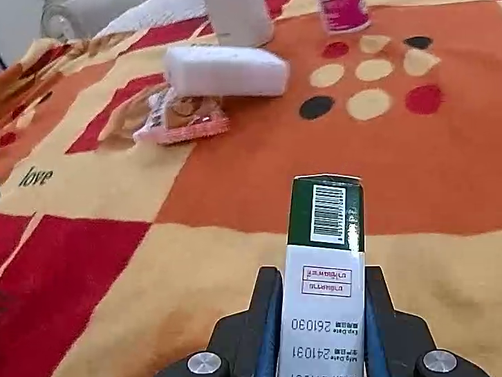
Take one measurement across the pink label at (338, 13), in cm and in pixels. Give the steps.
Actual size ~ 4.5 cm
Edge pixels: (323, 17), (366, 7)
Size in pixels = sqrt((366 - 323)**2 + (17 - 7)**2) = 44 px
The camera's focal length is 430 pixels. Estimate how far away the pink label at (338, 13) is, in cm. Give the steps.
Distance from the camera = focal length * actual size / size in pixels = 430 * 4.5 / 44 = 44.0 cm
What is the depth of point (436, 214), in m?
0.194
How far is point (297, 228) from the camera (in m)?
0.112
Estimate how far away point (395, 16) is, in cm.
42.2
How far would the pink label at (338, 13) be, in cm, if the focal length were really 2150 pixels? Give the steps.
Distance from the camera = focal length * actual size / size in pixels = 2150 * 4.5 / 44 = 219.9 cm
